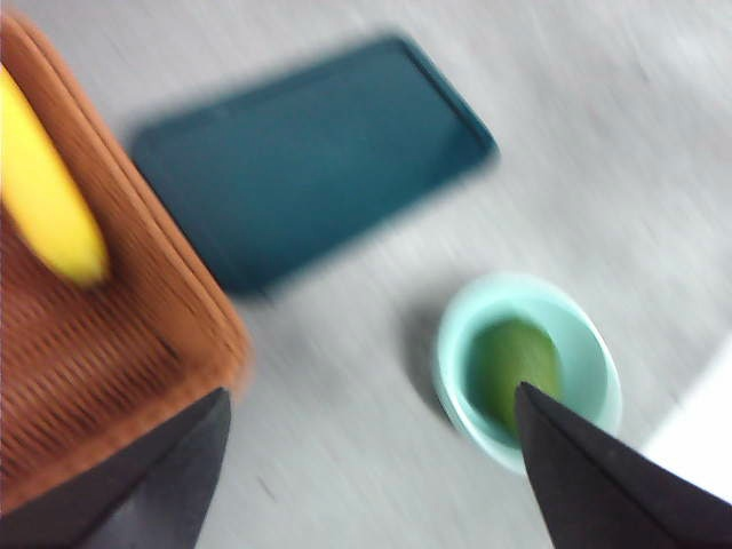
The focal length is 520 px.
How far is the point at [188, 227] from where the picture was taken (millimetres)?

It's about 357 mm away.

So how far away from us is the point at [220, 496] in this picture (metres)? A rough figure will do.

That's 0.30 m.

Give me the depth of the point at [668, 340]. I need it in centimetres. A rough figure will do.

Somewhere near 43 cm.

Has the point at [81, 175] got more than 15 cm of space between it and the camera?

Yes.

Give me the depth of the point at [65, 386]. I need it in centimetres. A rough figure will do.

The depth is 29 cm.

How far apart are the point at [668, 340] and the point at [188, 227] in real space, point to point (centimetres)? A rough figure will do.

My estimate is 39 cm.

